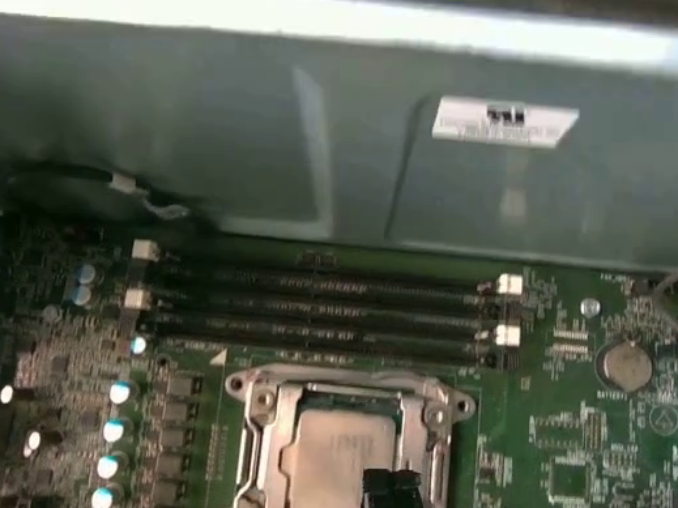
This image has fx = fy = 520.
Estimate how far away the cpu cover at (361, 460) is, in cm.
20.6
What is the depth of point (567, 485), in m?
0.210
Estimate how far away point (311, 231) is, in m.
0.218
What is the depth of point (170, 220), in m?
0.214
